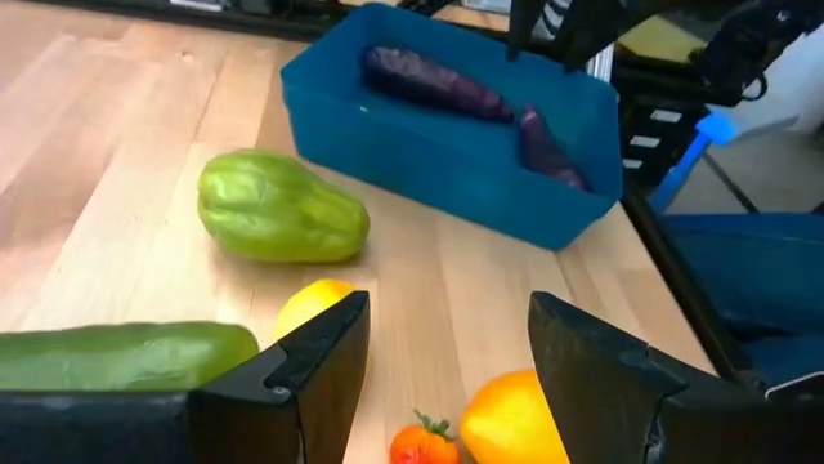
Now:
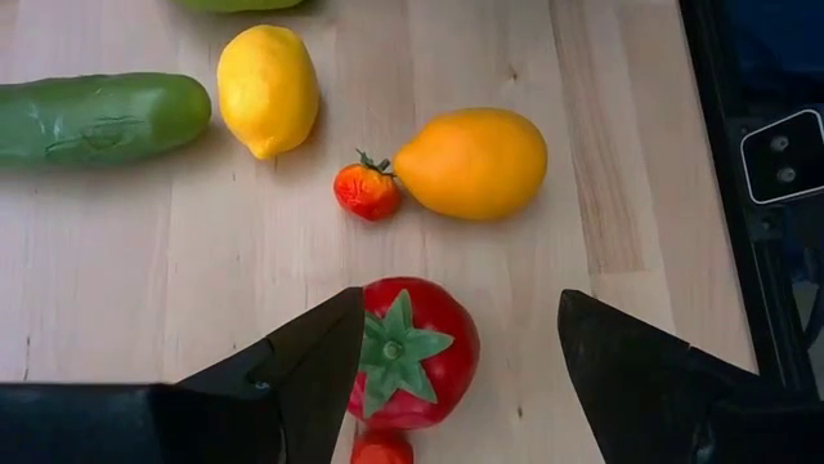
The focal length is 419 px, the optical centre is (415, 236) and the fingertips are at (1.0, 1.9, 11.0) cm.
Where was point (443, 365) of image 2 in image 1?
out of view
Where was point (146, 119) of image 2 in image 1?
[192, 373]
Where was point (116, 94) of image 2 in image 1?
[164, 346]
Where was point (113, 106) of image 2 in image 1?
[158, 359]
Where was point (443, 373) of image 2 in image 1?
out of view
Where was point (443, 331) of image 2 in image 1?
out of view
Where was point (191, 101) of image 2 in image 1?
[241, 351]
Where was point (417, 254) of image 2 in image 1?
out of view
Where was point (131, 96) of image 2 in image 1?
[181, 347]
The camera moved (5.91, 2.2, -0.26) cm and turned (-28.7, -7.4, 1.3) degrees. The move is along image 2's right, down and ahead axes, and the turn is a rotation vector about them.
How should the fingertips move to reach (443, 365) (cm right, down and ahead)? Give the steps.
Match in image 1: out of view, so can't triangulate
Depth by eye ≈ 15.9 cm
Right of the camera = (x - centre x) · depth / focal length = (443 - 415) · 15.9 / 419 = 1.1 cm
Down from the camera = (y - centre y) · depth / focal length = (365 - 236) · 15.9 / 419 = 4.9 cm
Offset = (right, down, depth) - fingertips = (1.1, 4.9, 15.9) - (1.0, 1.9, 11.0) = (0.1, 3.0, 4.9) cm
Between the fingers? no
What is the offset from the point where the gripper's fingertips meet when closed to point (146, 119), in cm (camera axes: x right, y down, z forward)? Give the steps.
Match in image 1: (192, 373)
Lens distortion: small
With the camera's turn undone = (192, 373) rotated by (28.7, 7.4, -1.3) degrees = (265, 160)
Disparity in x = 265 - 146 = 119 px
Pixels from centre = 265 - 415 = -150 px
Depth = (focal length · move right - pixels from centre · move ahead) / disparity = (419 · 5.91 - (-150) · (-0.26)) / 119 = (2476.29 - 39) / 119 = 2437.29 / 119 = 20.5 cm
Right of the camera ≈ -13.4 cm
Down from the camera ≈ -5.8 cm
Offset = (right, down, depth) - fingertips = (-13.4, -5.8, 20.5) - (1.0, 1.9, 11.0) = (-14.4, -7.7, 9.5) cm
Between the fingers? no
